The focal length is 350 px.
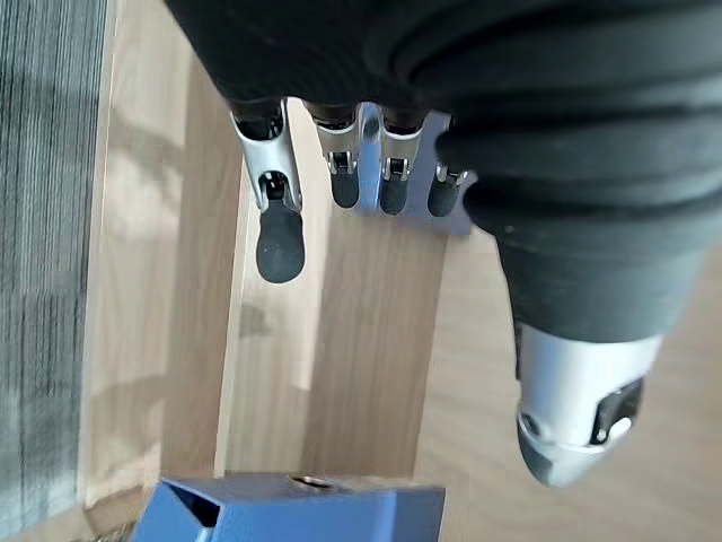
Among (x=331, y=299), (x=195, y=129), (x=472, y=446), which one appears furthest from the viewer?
(x=195, y=129)

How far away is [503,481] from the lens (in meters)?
0.436

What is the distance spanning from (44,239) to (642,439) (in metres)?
0.782

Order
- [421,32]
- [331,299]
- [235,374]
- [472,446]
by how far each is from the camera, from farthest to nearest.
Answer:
1. [472,446]
2. [331,299]
3. [235,374]
4. [421,32]

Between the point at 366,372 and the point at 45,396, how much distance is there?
52.0cm

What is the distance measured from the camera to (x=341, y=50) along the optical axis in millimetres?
62

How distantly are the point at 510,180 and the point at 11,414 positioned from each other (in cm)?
74.2

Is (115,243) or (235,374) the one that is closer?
(235,374)

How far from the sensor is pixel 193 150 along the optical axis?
1.887 ft

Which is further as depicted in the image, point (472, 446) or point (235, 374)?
point (472, 446)

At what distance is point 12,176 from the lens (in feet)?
1.582

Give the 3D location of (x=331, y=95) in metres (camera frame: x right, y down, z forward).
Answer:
(-0.008, -0.043, 0.077)

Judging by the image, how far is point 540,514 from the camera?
0.395 m

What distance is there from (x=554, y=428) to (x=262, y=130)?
0.358 feet

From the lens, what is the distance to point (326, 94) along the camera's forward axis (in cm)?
7.7

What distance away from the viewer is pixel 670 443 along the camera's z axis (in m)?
0.309

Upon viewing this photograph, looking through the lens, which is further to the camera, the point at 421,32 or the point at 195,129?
the point at 195,129

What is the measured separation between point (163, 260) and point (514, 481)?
0.594 meters

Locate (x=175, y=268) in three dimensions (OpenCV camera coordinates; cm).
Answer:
(-31.8, -3.7, 58.0)

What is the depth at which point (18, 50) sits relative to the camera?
18.27 inches

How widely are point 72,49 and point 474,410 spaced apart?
0.769 metres

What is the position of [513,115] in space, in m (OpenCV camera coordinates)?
(0.021, -0.025, 0.051)

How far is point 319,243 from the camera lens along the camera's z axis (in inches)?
12.45
